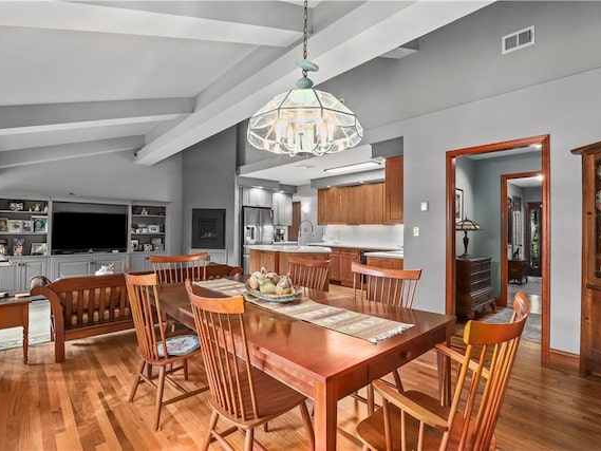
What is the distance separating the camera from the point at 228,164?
7679mm

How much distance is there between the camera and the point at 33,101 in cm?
382

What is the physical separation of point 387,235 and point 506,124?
3969 mm

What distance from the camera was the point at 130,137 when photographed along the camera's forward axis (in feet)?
21.3

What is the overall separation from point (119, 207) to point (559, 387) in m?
7.62

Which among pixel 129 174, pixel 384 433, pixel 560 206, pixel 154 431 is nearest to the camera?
pixel 384 433

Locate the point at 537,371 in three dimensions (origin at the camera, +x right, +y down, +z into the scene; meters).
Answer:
(2.09, 1.29, 2.93)

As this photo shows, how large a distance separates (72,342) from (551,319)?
488cm

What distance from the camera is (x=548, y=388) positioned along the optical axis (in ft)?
8.56

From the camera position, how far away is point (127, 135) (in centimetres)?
628

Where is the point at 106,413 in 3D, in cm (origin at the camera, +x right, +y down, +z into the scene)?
(-132, 128, 219)

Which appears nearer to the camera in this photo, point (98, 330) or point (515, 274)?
point (98, 330)

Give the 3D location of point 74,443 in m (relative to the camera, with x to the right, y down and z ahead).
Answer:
(-1.33, 1.27, 1.89)

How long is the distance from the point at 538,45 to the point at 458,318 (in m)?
3.25

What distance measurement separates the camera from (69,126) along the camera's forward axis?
4.18 metres

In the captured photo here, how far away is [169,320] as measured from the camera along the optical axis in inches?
135

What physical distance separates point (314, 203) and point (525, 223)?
5391 mm

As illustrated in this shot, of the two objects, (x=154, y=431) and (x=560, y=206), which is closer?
(x=154, y=431)

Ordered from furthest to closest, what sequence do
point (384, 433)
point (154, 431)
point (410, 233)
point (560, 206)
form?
point (410, 233)
point (560, 206)
point (154, 431)
point (384, 433)

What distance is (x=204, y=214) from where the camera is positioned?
7.84 meters

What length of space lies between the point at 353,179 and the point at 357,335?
18.9 feet

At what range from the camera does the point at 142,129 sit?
601 centimetres

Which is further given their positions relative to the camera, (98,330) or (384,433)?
(98,330)
